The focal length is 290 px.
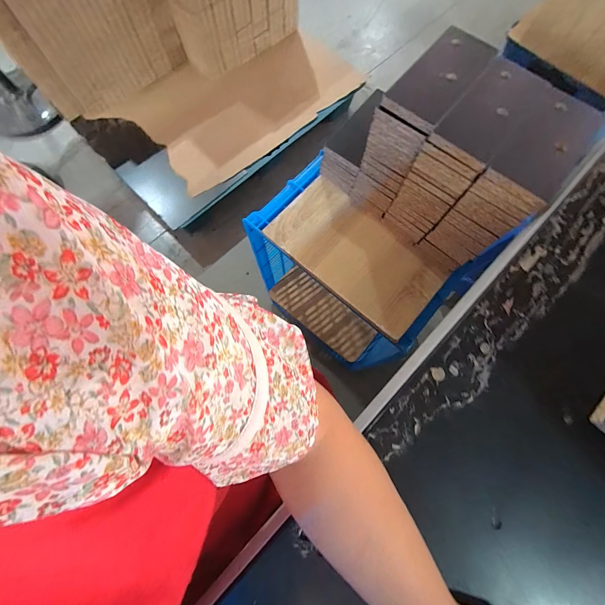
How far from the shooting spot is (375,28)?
197.2 cm

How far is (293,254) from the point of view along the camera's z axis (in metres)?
0.627

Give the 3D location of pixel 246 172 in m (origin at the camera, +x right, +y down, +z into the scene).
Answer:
(-0.254, -0.593, 1.360)

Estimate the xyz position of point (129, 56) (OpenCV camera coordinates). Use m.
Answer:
(-0.795, -1.134, 1.400)

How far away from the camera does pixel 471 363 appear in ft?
0.998

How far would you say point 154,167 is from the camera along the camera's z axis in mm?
1382

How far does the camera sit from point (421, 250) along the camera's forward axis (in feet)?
2.053

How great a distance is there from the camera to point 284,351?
210 millimetres

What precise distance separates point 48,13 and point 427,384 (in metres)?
1.817

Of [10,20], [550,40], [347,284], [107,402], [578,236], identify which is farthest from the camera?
[550,40]

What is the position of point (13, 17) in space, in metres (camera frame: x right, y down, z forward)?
(-1.044, -1.031, 1.114)

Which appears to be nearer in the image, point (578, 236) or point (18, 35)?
point (578, 236)

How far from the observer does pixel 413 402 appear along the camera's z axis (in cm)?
29.4

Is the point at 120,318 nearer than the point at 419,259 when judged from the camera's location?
Yes

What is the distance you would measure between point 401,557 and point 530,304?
29.0 centimetres

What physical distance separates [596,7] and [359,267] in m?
2.077

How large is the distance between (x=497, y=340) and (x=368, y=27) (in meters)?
2.512

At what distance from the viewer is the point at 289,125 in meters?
1.450

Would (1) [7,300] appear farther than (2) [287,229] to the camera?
No

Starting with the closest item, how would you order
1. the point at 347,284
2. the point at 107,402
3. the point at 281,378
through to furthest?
the point at 107,402
the point at 281,378
the point at 347,284

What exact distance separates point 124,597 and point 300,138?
1.586m

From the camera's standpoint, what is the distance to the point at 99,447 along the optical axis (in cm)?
10.5

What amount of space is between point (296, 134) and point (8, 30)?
3.694 ft
